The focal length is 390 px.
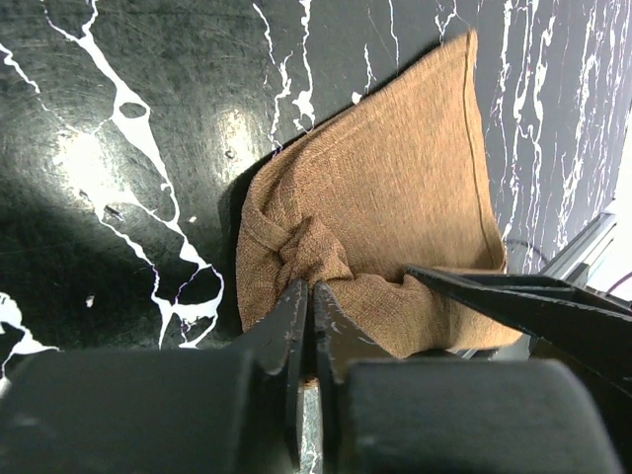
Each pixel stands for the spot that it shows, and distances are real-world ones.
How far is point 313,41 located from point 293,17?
0.039ft

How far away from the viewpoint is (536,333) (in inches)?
5.78

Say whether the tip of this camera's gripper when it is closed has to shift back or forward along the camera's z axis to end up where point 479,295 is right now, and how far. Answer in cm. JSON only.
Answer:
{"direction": "forward", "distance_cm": 2.2}

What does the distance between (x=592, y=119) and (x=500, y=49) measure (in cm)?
27.9

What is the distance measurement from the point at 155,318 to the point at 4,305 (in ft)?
0.13

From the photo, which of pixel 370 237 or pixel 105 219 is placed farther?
pixel 370 237

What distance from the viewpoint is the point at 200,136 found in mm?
125

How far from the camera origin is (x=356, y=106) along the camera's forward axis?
17.0 cm

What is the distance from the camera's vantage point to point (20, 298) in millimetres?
100

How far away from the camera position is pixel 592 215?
545 millimetres

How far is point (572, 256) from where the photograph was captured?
50.5 centimetres

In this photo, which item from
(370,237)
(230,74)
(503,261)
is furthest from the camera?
(503,261)

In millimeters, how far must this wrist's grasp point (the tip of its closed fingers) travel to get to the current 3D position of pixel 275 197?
39

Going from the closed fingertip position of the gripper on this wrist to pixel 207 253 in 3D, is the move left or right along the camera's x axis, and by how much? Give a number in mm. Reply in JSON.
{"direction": "left", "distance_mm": 37}

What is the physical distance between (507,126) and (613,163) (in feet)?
1.38

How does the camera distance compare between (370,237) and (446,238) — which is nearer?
(370,237)

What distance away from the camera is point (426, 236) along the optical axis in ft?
0.74

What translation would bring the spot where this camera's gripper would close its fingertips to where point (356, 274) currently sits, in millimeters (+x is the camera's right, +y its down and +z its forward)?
(19, -5, 20)

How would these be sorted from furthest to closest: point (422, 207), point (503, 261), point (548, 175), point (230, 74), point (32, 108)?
point (548, 175)
point (503, 261)
point (422, 207)
point (230, 74)
point (32, 108)

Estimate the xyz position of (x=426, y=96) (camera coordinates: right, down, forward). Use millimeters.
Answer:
(57, -76, 202)

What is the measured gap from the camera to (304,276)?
0.15 m

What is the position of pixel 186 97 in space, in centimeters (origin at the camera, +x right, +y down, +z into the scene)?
(-4.1, -4.5, 12.0)

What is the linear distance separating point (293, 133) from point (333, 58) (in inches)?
1.45

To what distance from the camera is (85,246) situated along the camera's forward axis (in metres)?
0.11

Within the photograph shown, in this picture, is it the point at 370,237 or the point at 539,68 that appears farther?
the point at 539,68

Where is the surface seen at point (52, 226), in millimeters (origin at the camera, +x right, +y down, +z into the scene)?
(-71, -4, 102)

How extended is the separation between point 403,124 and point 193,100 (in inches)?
4.36
